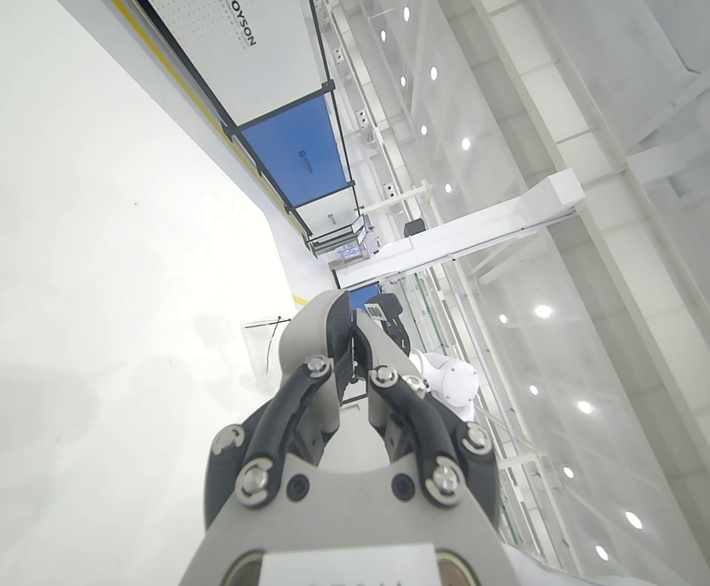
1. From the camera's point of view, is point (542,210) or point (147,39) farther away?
point (542,210)
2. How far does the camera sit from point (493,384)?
4.71 metres
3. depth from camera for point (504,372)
4.60 metres
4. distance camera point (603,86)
2.34 metres
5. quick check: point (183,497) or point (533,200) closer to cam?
point (183,497)
